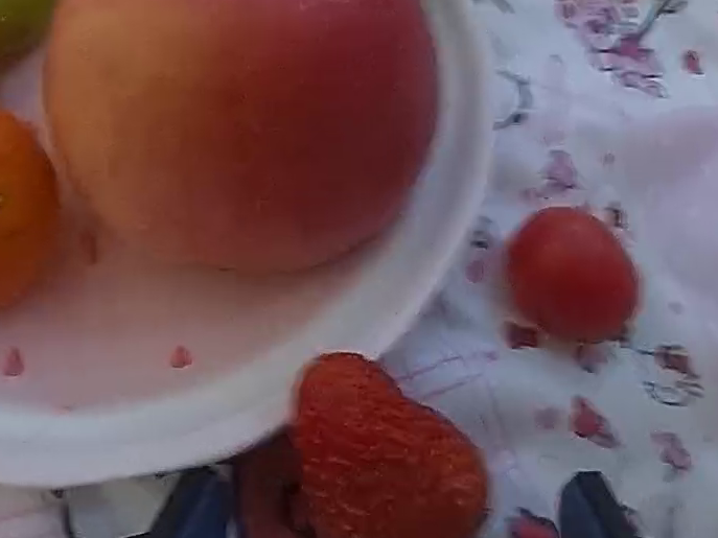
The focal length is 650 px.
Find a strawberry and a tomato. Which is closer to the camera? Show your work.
Strawberry: at (389, 477), depth ~ 10.6 cm
Tomato: at (575, 284), depth ~ 14.2 cm
Comparison: 10.6 < 14.2
Closer to the camera: strawberry
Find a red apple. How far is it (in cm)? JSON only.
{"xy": [238, 57], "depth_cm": 8.8}
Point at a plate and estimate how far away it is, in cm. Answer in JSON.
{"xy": [134, 365], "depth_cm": 12.7}
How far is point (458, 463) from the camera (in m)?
0.114
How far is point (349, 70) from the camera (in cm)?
9.7
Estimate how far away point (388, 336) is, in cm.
12.6
